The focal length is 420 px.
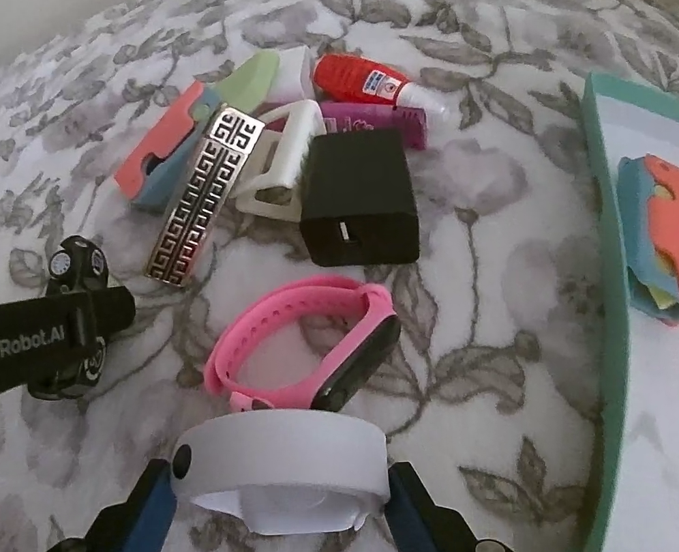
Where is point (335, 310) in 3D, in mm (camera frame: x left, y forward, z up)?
(2, 158, -13)

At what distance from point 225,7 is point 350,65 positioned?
0.702 ft

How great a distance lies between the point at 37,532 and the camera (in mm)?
131

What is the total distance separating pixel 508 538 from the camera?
111 mm

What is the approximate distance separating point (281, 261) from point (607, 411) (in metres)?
0.138

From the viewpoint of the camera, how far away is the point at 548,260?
15.7 cm

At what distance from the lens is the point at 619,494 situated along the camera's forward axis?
108 mm

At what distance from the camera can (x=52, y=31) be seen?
48.8 centimetres

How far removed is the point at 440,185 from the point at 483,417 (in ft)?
0.328

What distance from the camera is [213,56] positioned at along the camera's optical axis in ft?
0.881

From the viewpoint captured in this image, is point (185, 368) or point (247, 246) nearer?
point (185, 368)

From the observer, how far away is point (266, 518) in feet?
0.372

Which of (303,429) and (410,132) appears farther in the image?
(410,132)

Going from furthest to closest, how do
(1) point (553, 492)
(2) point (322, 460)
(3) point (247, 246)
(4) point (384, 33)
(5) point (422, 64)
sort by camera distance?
(4) point (384, 33)
(5) point (422, 64)
(3) point (247, 246)
(1) point (553, 492)
(2) point (322, 460)

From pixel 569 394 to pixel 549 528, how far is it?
47 millimetres

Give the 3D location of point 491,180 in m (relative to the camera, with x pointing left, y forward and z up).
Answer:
(-0.069, 0.179, 0.045)

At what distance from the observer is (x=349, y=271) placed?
169 mm

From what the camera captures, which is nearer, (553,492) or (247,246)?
(553,492)

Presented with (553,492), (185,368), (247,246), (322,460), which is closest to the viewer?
(322,460)

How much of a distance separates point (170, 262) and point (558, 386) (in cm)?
16.1

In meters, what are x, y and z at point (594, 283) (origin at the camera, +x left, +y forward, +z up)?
(-0.104, 0.149, 0.002)

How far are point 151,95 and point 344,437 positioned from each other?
283mm

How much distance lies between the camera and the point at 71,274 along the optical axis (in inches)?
5.83
